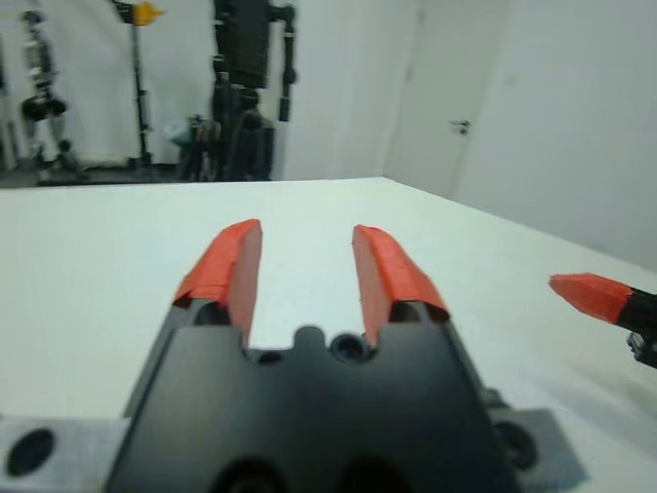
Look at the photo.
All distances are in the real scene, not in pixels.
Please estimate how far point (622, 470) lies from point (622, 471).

0.1 cm

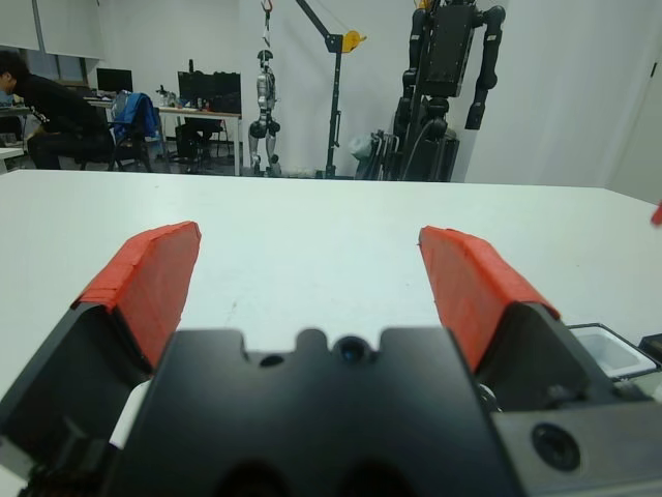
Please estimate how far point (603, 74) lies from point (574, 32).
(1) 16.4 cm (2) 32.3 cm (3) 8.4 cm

(2) 32.3 cm

